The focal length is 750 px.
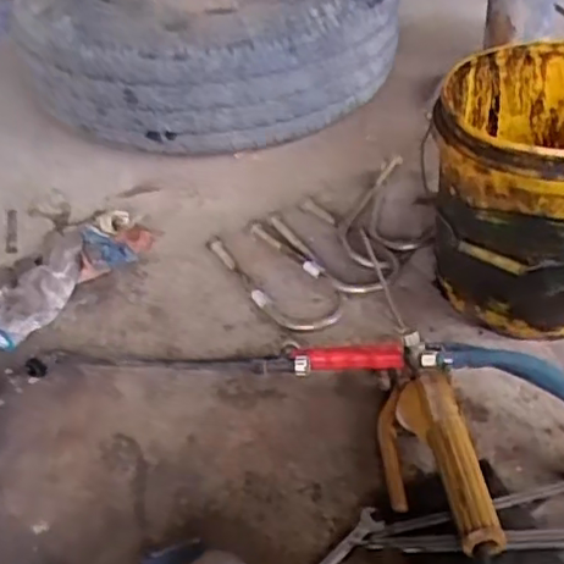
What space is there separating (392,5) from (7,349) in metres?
0.77

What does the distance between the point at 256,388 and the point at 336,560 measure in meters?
0.23

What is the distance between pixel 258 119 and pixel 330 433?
55.2 cm

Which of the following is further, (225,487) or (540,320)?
(540,320)

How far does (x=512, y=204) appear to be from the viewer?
77.1 centimetres

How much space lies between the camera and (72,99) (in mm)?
1177

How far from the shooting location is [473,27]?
5.346 ft

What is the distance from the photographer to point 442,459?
0.72 metres

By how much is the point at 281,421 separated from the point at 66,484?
23.0 centimetres

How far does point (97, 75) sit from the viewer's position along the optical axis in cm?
113.5

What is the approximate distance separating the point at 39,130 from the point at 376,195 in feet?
2.02

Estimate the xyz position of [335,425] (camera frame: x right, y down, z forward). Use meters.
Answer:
(0.056, 0.152, 0.796)

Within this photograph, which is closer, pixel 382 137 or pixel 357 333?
pixel 357 333

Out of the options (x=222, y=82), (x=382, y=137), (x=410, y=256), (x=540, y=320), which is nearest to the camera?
(x=540, y=320)

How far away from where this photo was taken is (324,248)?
1007mm

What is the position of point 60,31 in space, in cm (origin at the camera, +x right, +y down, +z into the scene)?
(-33.6, -38.1, 114.4)

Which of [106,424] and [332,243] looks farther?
[332,243]

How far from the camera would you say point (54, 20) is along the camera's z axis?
1156 millimetres

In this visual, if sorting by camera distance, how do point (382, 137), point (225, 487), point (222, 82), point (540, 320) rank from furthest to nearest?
1. point (382, 137)
2. point (222, 82)
3. point (540, 320)
4. point (225, 487)

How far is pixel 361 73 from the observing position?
1.20 metres

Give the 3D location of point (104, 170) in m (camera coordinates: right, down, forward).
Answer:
(-0.299, -0.188, 1.266)

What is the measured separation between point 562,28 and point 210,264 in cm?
77.0

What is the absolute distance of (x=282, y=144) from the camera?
120.3cm
